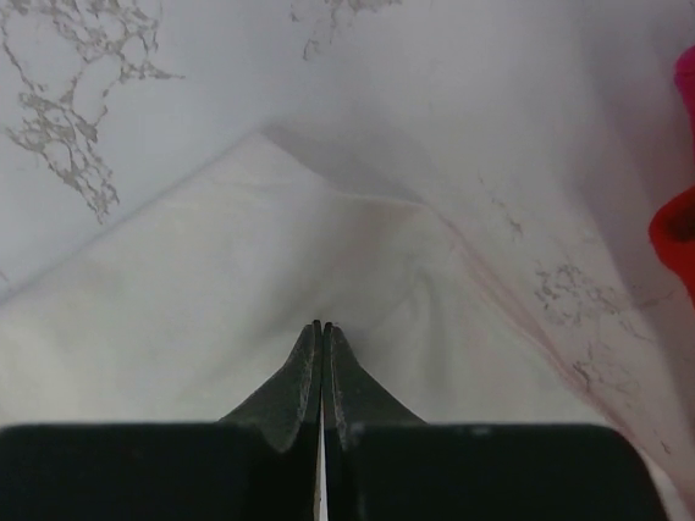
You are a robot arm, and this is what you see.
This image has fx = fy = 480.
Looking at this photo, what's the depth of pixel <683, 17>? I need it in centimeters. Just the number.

13.5

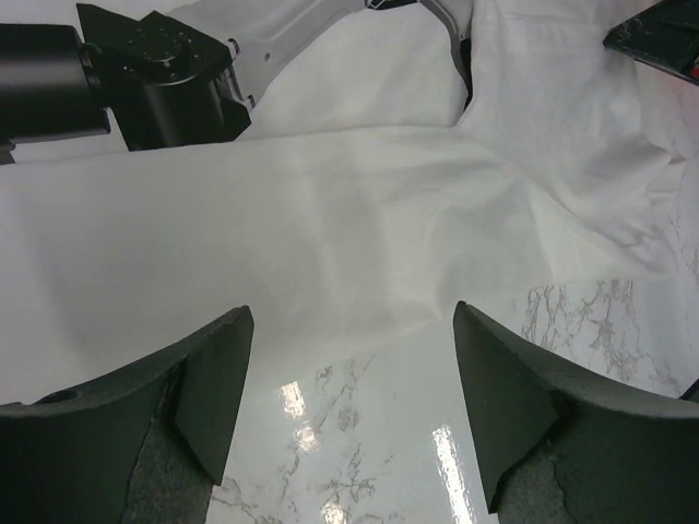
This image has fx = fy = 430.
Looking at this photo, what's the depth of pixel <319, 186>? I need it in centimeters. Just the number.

20.9

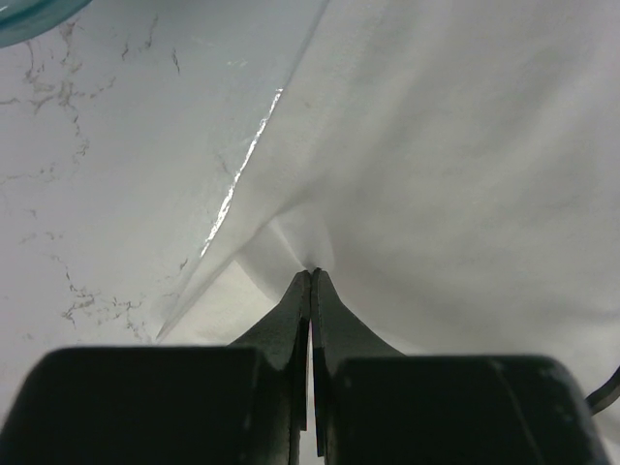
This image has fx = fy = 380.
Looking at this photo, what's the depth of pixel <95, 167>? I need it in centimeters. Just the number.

17.3

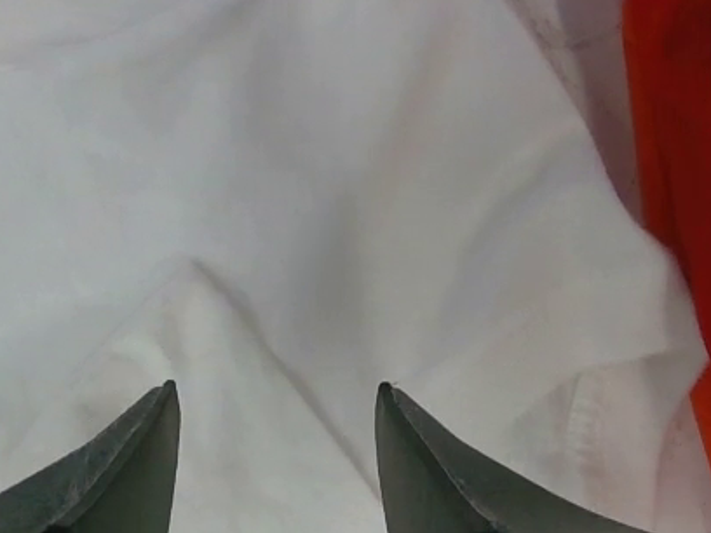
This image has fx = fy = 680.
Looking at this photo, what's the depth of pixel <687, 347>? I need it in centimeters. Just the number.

18.7

